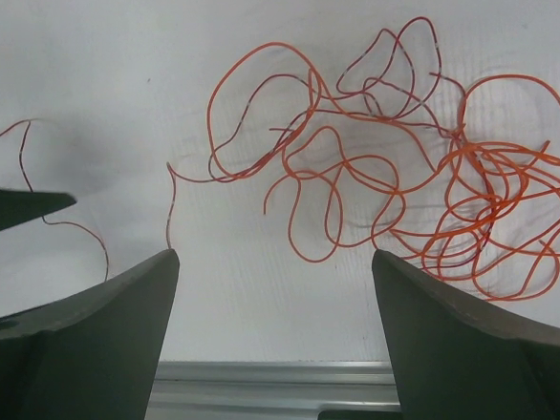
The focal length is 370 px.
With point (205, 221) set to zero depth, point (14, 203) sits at -61 mm.
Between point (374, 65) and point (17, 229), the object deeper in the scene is point (17, 229).
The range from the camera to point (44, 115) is 335 mm.
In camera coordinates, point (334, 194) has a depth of 279 mm.
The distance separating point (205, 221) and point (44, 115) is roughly 180 mm.
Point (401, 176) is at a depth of 262 mm.
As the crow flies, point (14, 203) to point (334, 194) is 227 mm.
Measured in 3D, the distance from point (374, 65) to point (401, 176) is 77 mm.
